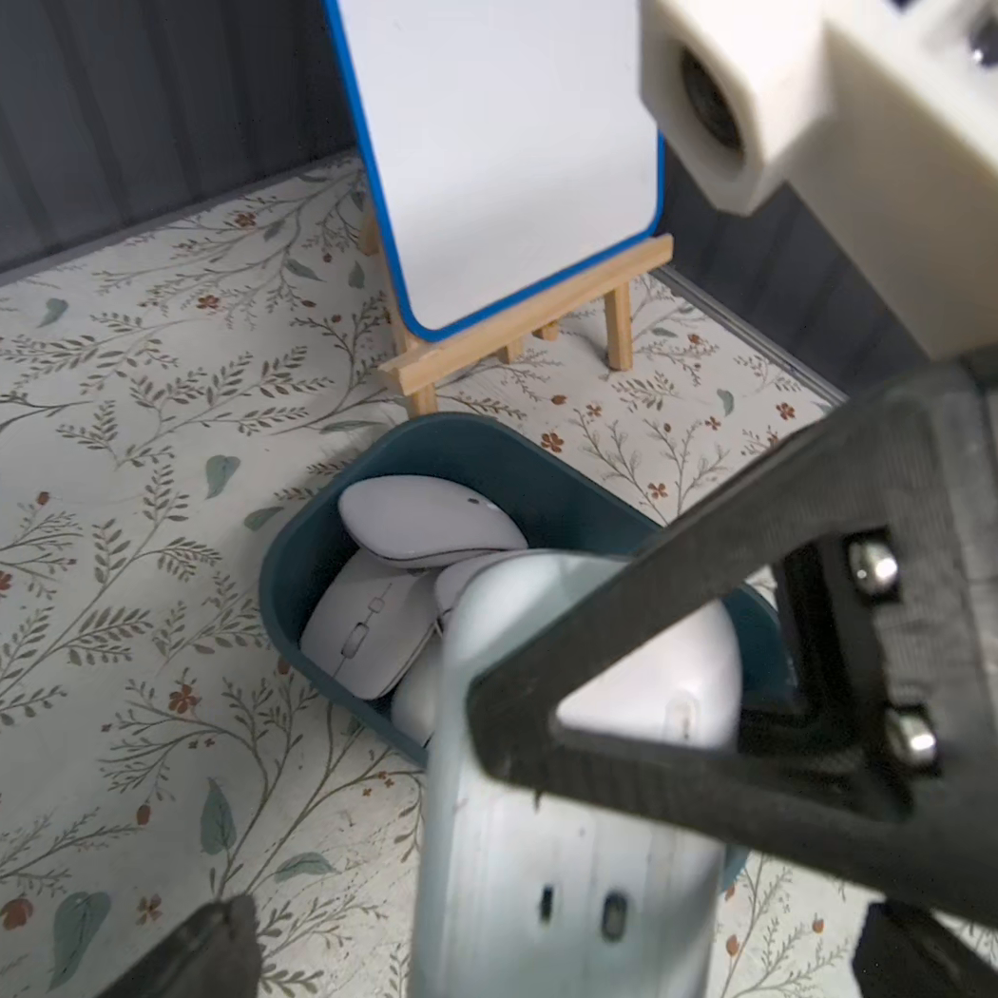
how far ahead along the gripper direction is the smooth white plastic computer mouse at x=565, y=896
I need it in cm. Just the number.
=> 0.6
